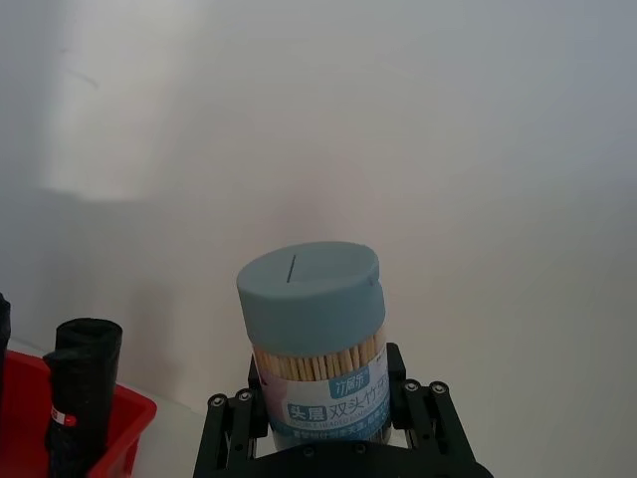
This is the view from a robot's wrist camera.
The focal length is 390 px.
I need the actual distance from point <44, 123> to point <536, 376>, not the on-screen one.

621 millimeters

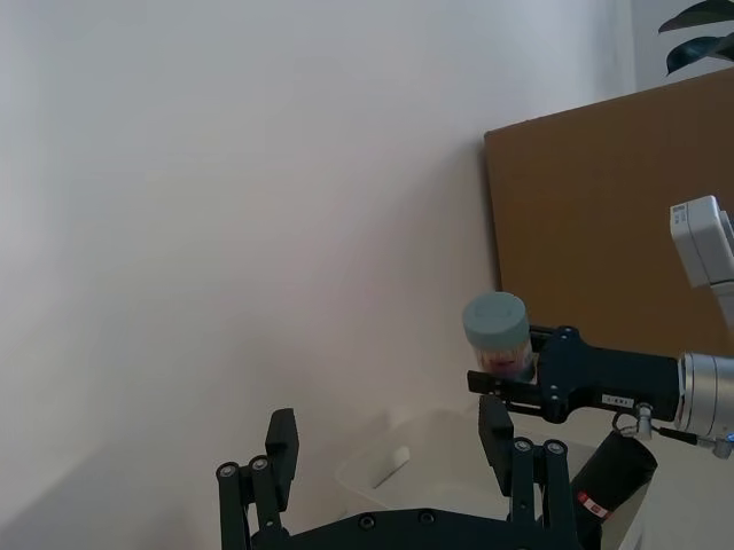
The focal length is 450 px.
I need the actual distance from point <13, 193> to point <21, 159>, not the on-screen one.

29 millimeters

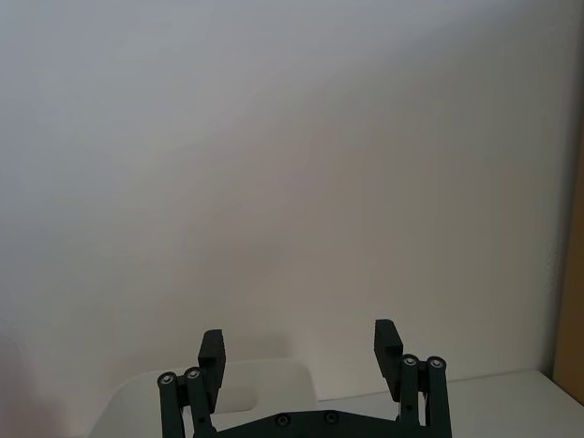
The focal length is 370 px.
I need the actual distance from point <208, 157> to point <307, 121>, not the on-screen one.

114 millimeters

